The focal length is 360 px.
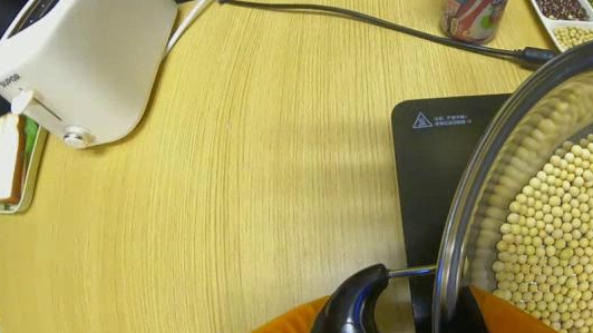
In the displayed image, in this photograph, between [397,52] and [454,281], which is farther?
[397,52]

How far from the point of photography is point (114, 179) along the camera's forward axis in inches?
10.64

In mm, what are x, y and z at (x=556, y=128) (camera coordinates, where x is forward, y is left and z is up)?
(149, -135, 22)

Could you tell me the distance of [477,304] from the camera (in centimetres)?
11.1

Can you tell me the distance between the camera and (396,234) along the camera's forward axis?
0.20 m

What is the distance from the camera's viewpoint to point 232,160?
0.25 metres

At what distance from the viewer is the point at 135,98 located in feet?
0.90

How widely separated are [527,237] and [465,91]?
4.84 inches

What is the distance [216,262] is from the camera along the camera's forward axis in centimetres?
22.0

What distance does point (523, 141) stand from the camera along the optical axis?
0.476 ft

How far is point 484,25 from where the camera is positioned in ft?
0.68

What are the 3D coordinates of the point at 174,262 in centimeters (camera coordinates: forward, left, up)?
(22.8, 8.7, -7.2)

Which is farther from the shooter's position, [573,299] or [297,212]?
[297,212]

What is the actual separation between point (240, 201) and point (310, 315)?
0.12 metres

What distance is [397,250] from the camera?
19.3 cm

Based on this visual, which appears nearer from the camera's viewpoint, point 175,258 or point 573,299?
point 573,299

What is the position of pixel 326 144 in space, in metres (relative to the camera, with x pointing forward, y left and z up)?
(0.232, -0.019, 0.016)

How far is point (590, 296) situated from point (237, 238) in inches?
8.31

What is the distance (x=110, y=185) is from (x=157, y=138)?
0.198 feet

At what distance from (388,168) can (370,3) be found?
17.7cm

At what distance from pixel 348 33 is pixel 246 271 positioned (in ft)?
0.70
